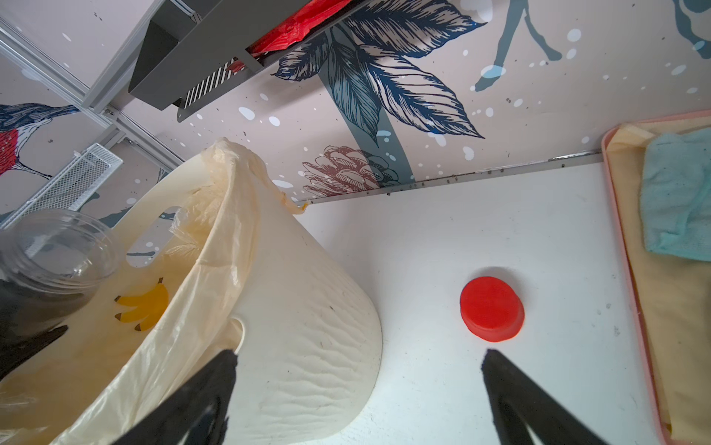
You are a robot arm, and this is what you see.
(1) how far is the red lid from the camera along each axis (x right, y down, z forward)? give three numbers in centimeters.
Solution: (16.4, 9.8, 30.1)
